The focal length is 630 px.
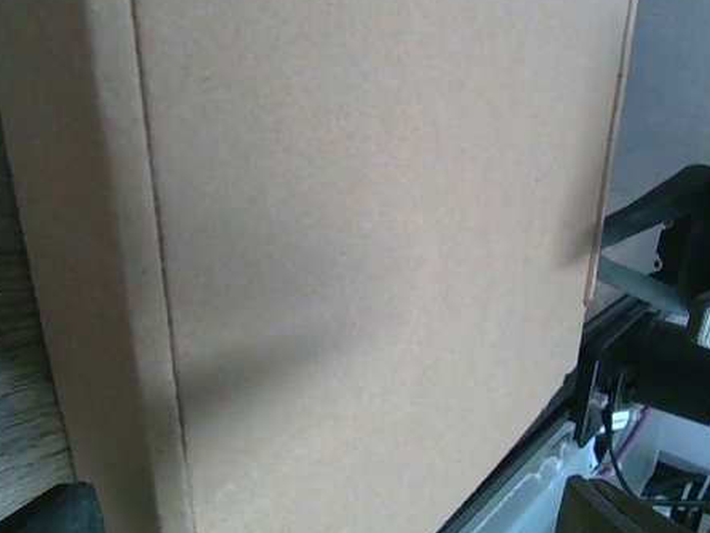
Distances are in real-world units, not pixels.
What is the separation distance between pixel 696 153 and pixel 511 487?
1.130ft

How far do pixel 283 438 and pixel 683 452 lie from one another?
79.1cm

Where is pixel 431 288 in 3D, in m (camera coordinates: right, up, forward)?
(0.017, -0.005, 0.141)

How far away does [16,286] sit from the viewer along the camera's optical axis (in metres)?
0.098

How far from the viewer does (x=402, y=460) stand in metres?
0.149

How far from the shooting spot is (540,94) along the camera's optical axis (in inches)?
6.51

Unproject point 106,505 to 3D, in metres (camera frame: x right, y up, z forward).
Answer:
(-0.043, -0.041, 0.104)

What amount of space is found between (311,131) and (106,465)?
0.207ft

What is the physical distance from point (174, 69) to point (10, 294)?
0.049 metres

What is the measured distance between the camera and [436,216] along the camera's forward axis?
135 millimetres

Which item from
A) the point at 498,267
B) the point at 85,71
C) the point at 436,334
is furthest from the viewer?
the point at 498,267

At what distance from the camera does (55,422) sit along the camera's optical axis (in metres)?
0.109

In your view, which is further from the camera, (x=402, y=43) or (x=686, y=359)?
(x=686, y=359)

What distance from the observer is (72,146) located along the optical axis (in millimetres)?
77

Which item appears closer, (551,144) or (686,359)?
(551,144)

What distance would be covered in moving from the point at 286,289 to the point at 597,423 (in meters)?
0.372

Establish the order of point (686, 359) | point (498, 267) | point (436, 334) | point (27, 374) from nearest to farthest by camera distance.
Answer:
1. point (27, 374)
2. point (436, 334)
3. point (498, 267)
4. point (686, 359)

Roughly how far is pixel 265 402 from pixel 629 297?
16.11 inches

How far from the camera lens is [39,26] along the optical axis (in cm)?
7.4

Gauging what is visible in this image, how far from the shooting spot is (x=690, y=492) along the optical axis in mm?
754

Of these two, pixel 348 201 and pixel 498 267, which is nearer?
pixel 348 201

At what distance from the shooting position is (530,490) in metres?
0.359

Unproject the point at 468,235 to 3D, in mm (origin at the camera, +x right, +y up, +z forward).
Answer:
(27, 7, 150)
